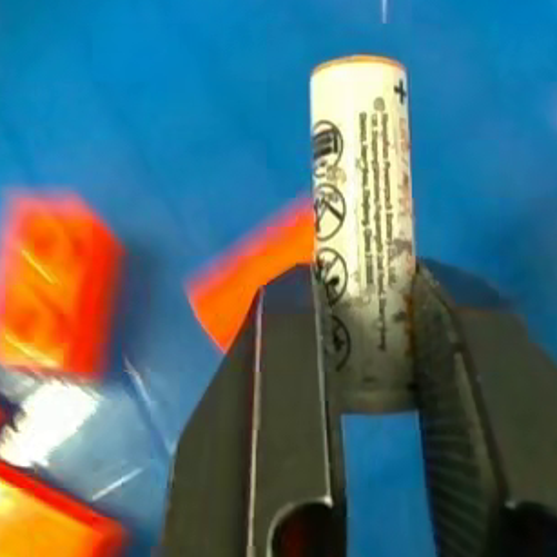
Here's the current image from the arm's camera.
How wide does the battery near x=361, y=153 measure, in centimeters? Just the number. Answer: 1.3
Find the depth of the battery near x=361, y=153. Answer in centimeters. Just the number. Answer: 10.0
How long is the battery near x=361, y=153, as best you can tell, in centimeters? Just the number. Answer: 5.0
